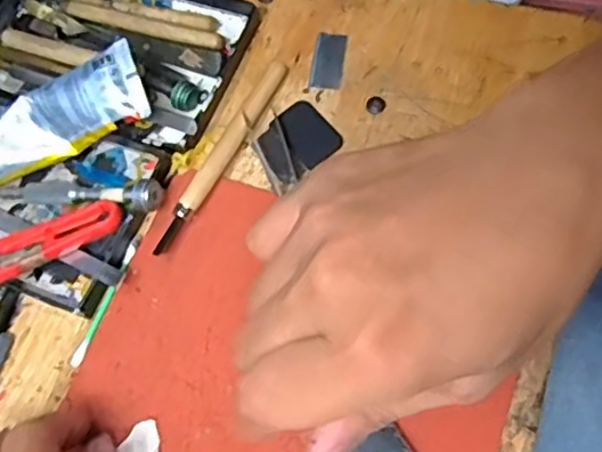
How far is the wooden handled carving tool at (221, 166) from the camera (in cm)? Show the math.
Edge pixels: (282, 64), (155, 255)
True size across the line of sight ≈ 12.7 cm
Size in pixels = √((282 − 155)² + (255 − 64)²) = 229 px
Focal length ≈ 710 px
Depth = focal length × true size / size in pixels = 710 × 12.7 / 229 = 39.4 cm
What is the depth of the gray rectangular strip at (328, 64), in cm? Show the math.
Edge pixels: (331, 33), (323, 89)
True size across the line of sight ≈ 3.4 cm
Size in pixels = √((331 − 323)² + (89 − 33)²) = 57 px
Depth = focal length × true size / size in pixels = 710 × 3.4 / 57 = 42.4 cm
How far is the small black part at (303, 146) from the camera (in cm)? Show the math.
Edge pixels: (270, 182), (337, 130)
True size across the line of sight ≈ 4.8 cm
Size in pixels = √((337 − 270)² + (182 − 130)²) = 85 px
Depth = focal length × true size / size in pixels = 710 × 4.8 / 85 = 40.1 cm
